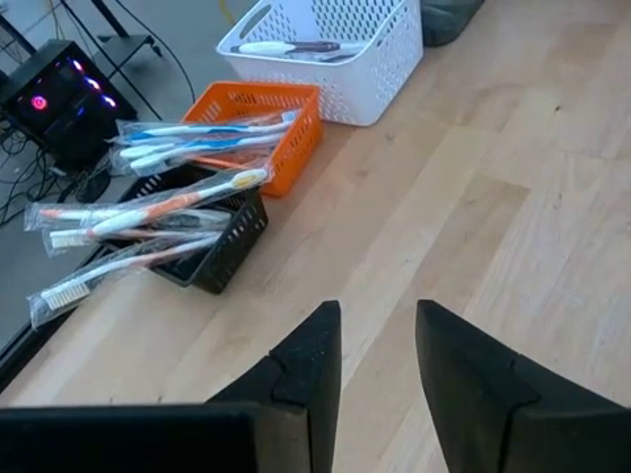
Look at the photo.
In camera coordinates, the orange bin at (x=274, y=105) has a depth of 47 cm.
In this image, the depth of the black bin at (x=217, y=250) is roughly 36 cm.
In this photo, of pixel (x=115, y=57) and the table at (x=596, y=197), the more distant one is pixel (x=115, y=57).
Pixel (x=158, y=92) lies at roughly 253 cm from the camera.
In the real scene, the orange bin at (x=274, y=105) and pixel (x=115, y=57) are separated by 276 cm, point to point.
